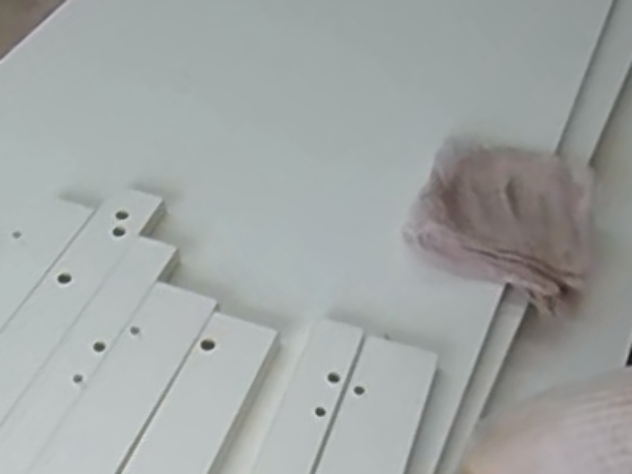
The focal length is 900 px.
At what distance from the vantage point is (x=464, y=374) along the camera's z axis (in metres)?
0.689

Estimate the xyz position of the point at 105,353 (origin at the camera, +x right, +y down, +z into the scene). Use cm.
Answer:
(-16.3, 9.1, 69.6)

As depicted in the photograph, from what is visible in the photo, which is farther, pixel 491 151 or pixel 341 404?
pixel 491 151

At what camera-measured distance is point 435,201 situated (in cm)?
79.1

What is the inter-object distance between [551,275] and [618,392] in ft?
1.235

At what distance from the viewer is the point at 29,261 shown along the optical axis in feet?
2.498

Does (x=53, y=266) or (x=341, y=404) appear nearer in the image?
(x=341, y=404)

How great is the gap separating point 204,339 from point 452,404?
19.6cm

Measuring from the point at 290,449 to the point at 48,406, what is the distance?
184mm

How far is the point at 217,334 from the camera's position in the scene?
0.707 metres

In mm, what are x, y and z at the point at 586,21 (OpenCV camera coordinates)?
(307, -245, 1034)

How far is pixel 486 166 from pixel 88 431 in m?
0.422

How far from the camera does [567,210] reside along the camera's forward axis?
2.655 ft

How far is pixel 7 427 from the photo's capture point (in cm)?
65.0

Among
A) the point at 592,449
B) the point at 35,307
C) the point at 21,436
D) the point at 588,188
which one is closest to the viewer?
the point at 592,449

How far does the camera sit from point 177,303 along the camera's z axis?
72.6 centimetres

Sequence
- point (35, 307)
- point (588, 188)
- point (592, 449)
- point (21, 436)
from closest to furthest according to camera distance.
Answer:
point (592, 449)
point (21, 436)
point (35, 307)
point (588, 188)

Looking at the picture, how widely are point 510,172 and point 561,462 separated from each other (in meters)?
0.455

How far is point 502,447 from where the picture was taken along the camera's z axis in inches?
17.03

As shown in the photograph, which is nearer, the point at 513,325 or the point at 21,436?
the point at 21,436

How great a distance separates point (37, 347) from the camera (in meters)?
0.702

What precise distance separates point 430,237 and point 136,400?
0.275 m

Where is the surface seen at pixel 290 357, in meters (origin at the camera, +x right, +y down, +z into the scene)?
(-0.020, 0.092, 0.694)
